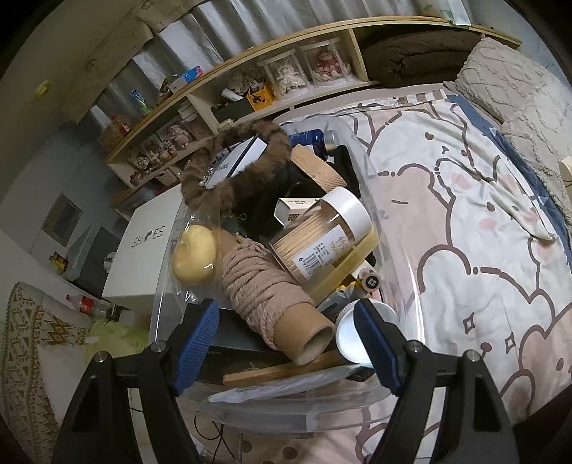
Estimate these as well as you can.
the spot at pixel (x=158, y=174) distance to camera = 1038 mm
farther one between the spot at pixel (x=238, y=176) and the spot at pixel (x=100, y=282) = the spot at pixel (x=100, y=282)
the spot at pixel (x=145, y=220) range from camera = 433 mm
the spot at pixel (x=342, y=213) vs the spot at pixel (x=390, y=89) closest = the spot at pixel (x=342, y=213)
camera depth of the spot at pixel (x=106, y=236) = 974 mm
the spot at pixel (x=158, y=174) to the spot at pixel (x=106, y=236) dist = 484 mm
